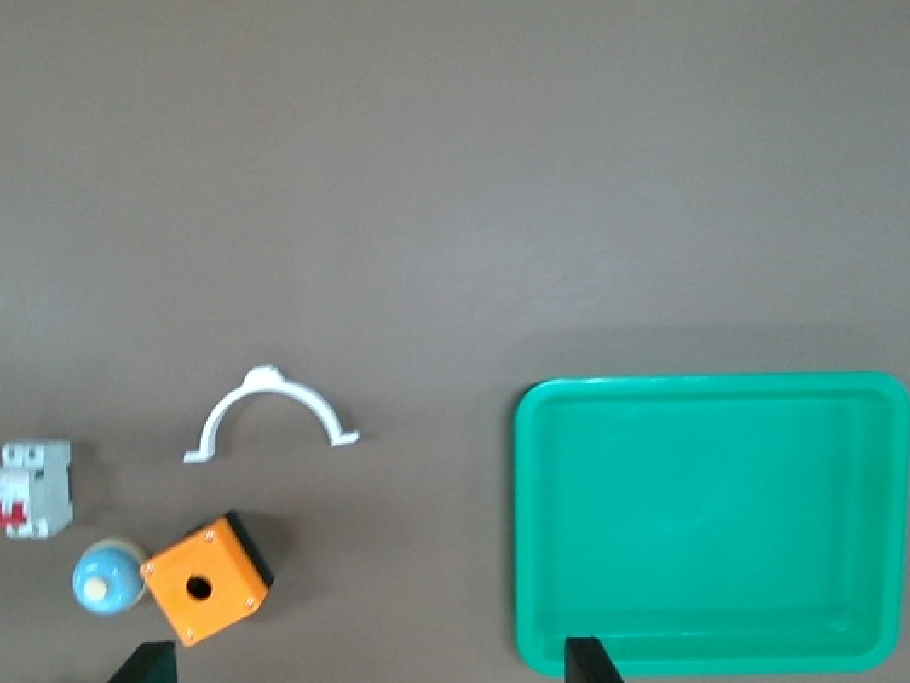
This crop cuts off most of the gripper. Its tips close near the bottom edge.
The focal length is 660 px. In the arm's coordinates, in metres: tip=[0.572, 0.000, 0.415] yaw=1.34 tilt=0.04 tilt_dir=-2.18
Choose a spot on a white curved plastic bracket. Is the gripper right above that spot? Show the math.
White curved plastic bracket: at (264, 378)
Going straight down, the gripper lands at: (416, 431)
Error right in the picture ≈ -0.129 m
Error up in the picture ≈ 0.049 m
Picture right, in the arm's axes = (cos(yaw), sin(yaw)) = (cos(1.34), sin(1.34)) = (0.229, 0.973)
Picture up, in the arm's axes = (-sin(yaw), cos(yaw)) = (-0.973, 0.229)
Move = error right × picture right + error up × picture up = -0.129 × (0.229, 0.973) + 0.049 × (-0.973, 0.229) = (-0.077, -0.114) m
Goal = tip + move = (0.572, 0.000) + (-0.077, -0.114) = (0.495, -0.114) m
Distance to move = √((-0.077)² + (-0.114)²) = 0.138 m
Lined up (within 0.02 m)? 0.138 ≥ 0.02, so no
